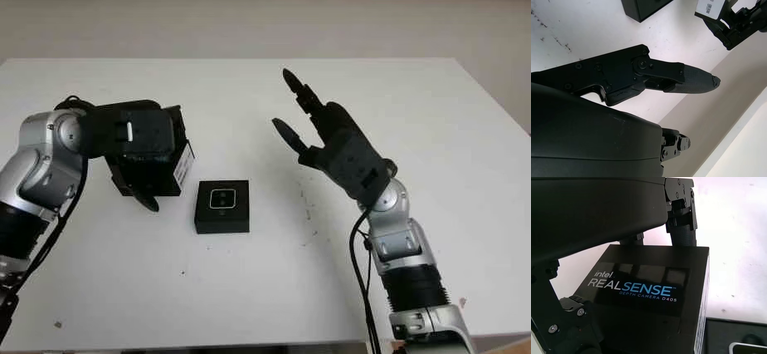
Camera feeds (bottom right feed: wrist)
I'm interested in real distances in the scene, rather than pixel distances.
Query: Straight-line distance, the spot at pixel (752, 288) to the spot at pixel (755, 288)?
Result: Looks like 0.3 cm.
Query: So how far away from us is the spot at pixel (727, 301) in this picture?
Result: I'd say 23.9 cm.
Query: Camera-to-spot at pixel (758, 242) range?
Result: 27.9 cm.
Query: How much farther away does the spot at pixel (747, 218) sit than the spot at pixel (755, 288)?
Result: 6.3 cm more distance.
Query: Checking: how far is the spot at pixel (746, 273) from my camera right now?
Result: Looks like 25.5 cm.
Query: For this image, determine the depth of the spot at pixel (752, 288).
Result: The camera is 24.1 cm from the spot at pixel (752, 288).
